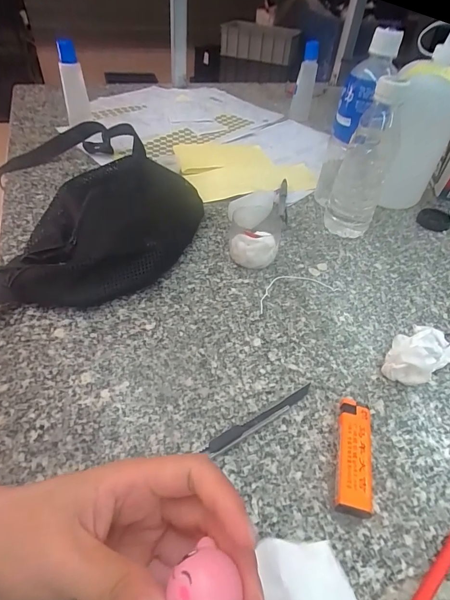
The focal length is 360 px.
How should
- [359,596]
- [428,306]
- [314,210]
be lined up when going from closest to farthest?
[359,596]
[428,306]
[314,210]

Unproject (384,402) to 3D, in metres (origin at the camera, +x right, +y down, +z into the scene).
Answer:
(0.134, 0.086, 0.294)

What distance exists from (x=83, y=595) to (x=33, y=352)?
21.4 centimetres

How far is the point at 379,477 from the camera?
0.250 metres

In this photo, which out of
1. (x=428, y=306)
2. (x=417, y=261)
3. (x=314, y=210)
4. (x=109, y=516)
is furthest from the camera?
(x=314, y=210)

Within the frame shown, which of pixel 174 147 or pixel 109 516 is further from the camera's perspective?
pixel 174 147

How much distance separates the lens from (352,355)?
1.073 ft

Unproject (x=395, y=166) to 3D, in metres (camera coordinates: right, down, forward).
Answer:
(0.228, -0.178, 0.475)

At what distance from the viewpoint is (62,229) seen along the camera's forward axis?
1.265 feet

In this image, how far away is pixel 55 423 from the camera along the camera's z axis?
264 mm

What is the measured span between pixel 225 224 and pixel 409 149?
25.6 cm

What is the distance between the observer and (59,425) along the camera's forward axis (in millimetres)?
263

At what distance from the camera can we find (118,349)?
0.314m

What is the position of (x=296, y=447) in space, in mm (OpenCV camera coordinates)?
(53, 110, 262)

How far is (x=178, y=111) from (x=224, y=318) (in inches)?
21.52

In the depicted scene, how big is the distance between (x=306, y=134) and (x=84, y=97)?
0.436 meters

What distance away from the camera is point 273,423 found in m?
0.273

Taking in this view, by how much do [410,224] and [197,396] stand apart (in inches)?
15.53

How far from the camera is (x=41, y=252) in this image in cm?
36.2

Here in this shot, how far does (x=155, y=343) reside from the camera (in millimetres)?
322

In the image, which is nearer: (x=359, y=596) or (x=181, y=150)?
(x=359, y=596)

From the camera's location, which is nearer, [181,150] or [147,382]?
[147,382]

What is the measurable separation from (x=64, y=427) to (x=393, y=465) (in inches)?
9.57
